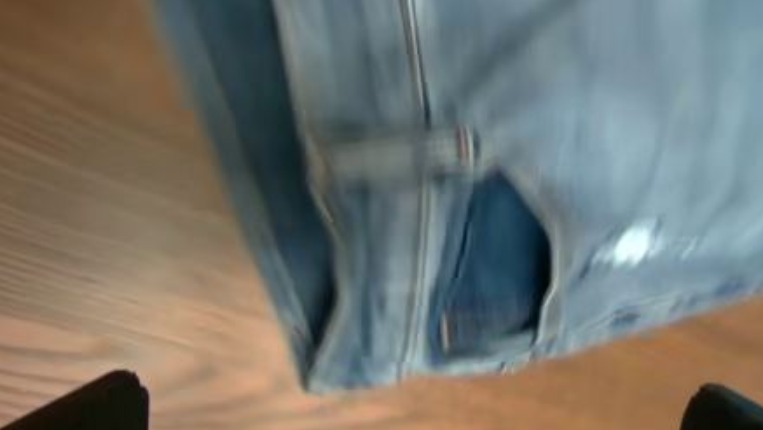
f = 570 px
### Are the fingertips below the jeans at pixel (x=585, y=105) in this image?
Yes.

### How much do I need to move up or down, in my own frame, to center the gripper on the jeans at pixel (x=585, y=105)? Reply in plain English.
The gripper's vertical error to the jeans, expressed in its own frame, is 14 millimeters up.

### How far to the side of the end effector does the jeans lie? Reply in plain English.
The side offset from the fingertips to the jeans works out to 61 millimeters to the right.

